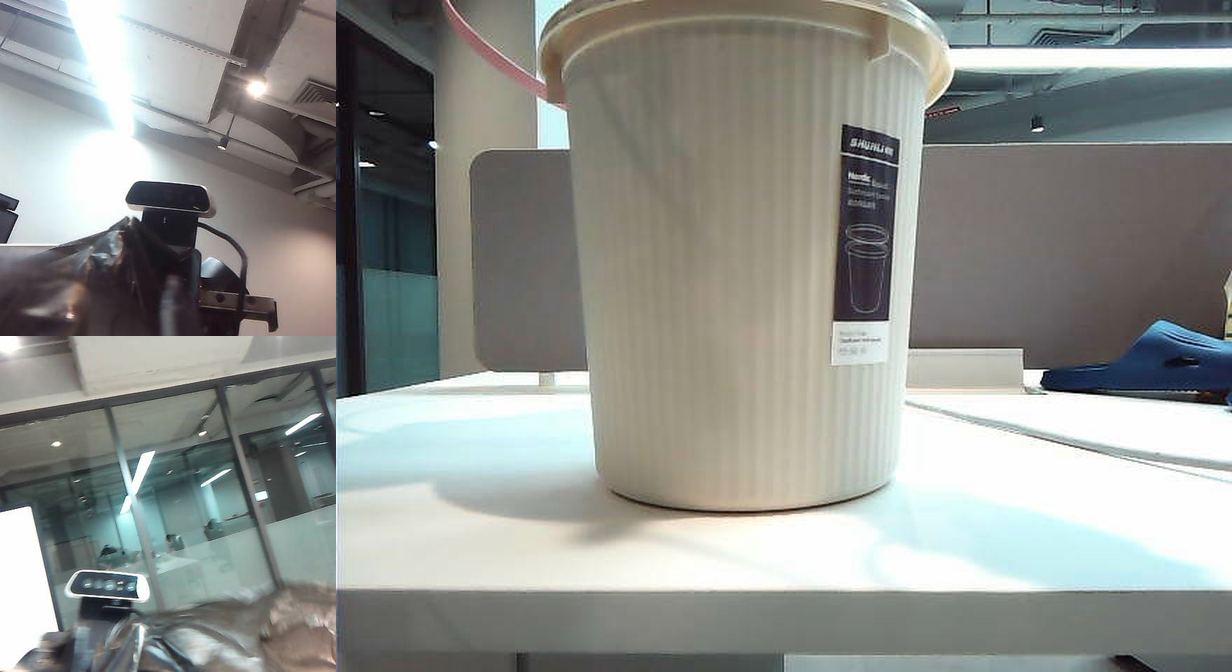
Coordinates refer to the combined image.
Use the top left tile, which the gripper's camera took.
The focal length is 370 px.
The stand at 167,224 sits 8 inches from the gripper's fingertips.
